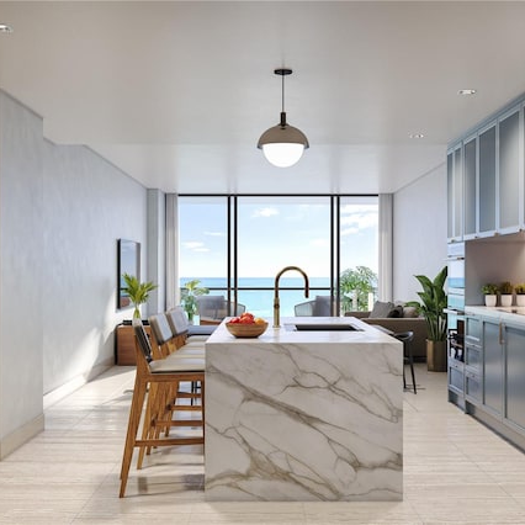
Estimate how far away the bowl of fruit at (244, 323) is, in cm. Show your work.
Edge pixels: (225, 325), (268, 325)
Physical size: about 24.8 cm
Size in the image = 268 - 225 = 43 px
Focal length: about 660 px
Distance from the camera = focal length * physical size / size in the image = 660 * 24.8 / 43 = 380.7 cm
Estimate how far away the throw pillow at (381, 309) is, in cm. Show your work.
Edge pixels: (368, 316), (393, 304)
Physical size: about 42.8 cm
Size in the image = sqrt((393 - 368)^2 + (316 - 304)^2) = 28 px
Distance from the camera = focal length * physical size / size in the image = 660 * 42.8 / 28 = 1008.9 cm
